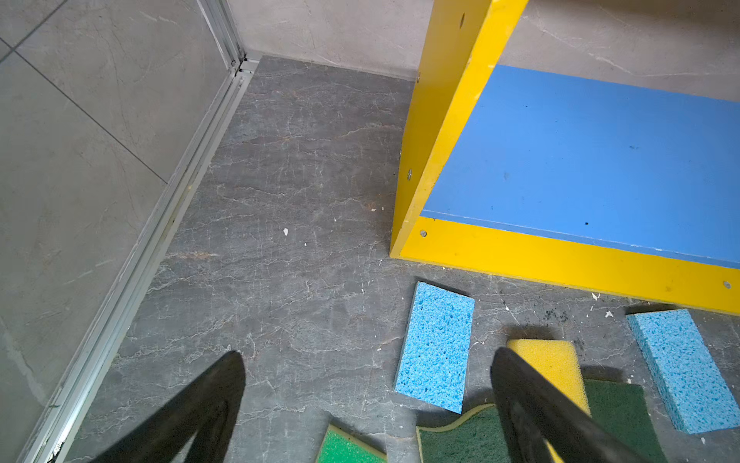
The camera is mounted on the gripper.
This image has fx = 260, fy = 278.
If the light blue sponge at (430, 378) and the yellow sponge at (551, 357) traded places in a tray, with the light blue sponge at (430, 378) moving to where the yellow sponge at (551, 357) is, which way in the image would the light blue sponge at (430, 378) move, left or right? right
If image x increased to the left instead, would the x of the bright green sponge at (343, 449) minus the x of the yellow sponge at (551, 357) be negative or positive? positive
